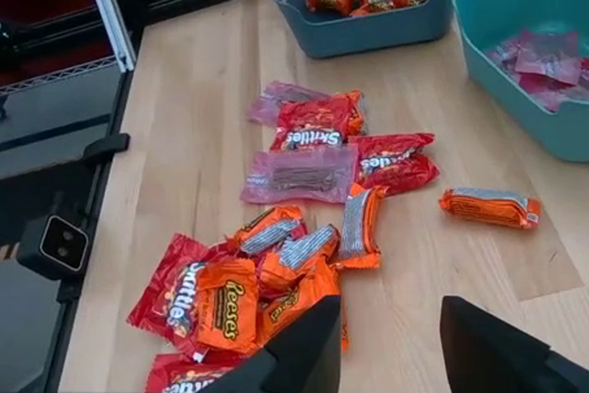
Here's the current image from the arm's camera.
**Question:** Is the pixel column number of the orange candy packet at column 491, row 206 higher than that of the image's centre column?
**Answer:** Yes.

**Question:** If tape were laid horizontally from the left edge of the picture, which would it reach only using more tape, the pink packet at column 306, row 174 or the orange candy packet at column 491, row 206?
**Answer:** The orange candy packet.

